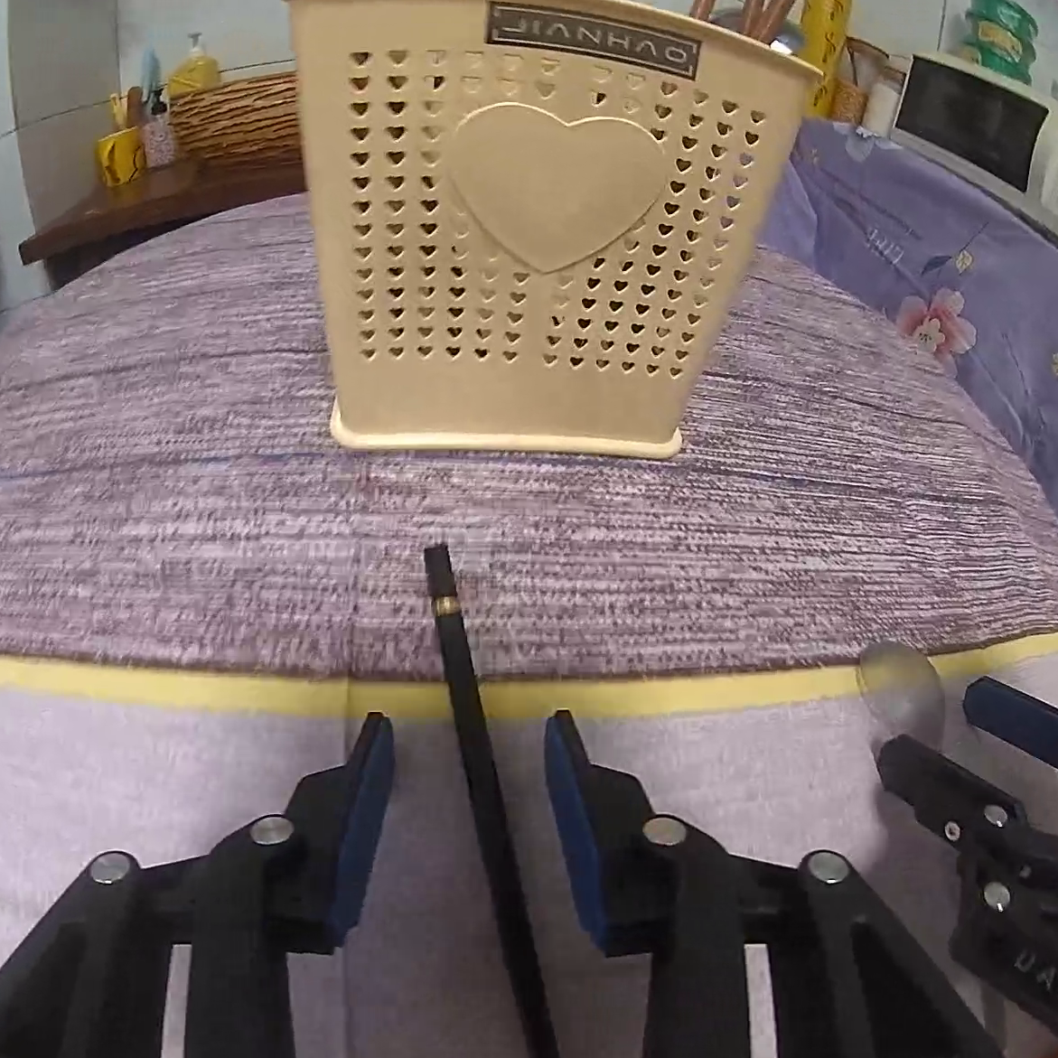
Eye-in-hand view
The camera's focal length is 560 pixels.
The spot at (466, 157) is 4 inches above the work surface.
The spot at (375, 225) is 3 inches above the work surface.
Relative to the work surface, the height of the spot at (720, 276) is 3 inches.
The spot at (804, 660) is 0 inches above the work surface.
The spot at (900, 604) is 0 inches above the work surface.
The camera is 5 inches above the work surface.
